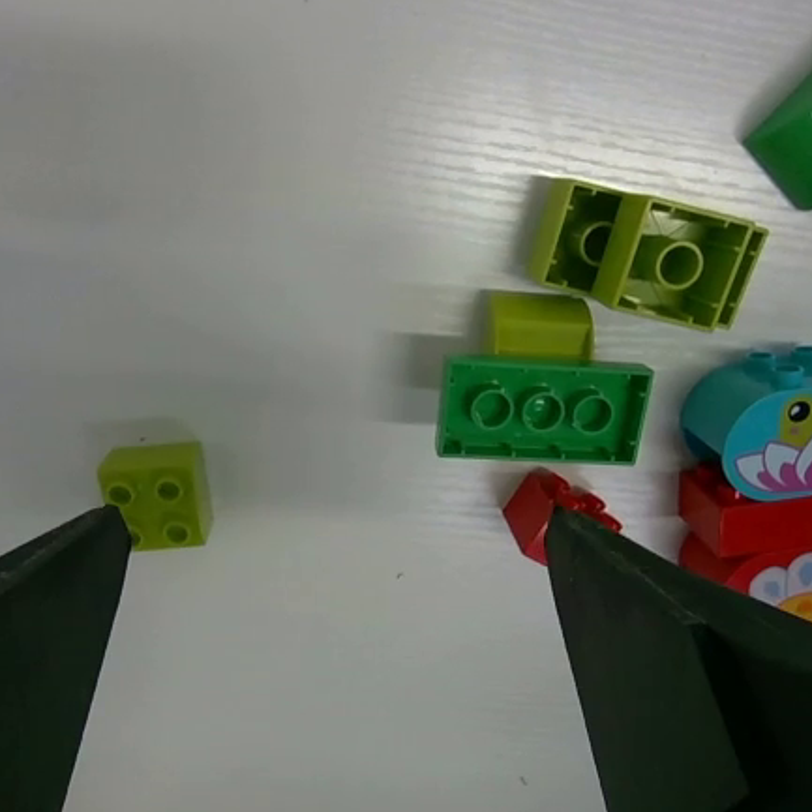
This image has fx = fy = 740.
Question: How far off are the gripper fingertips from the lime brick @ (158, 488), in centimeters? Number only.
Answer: 11.1

